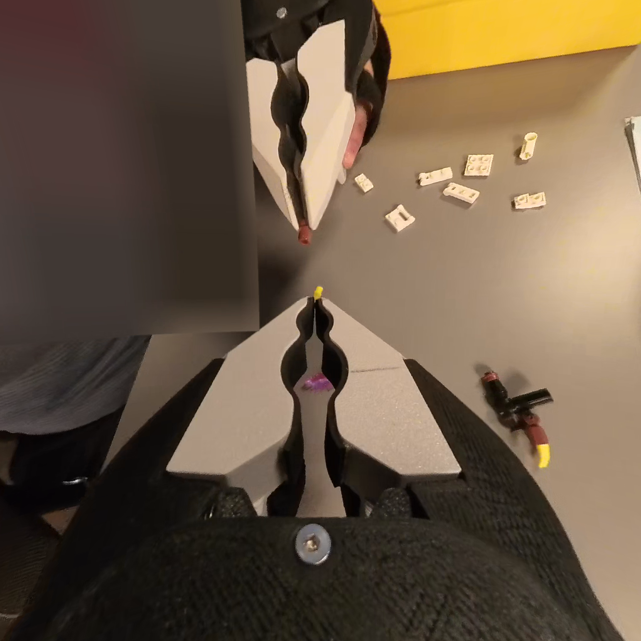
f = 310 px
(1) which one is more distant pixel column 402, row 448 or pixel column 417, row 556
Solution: pixel column 402, row 448
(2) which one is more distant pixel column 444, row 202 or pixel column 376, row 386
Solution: pixel column 444, row 202
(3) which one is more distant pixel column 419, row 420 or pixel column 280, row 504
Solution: pixel column 280, row 504
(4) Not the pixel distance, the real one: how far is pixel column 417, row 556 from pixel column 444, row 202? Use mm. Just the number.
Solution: 226
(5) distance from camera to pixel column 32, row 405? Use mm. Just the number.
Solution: 275
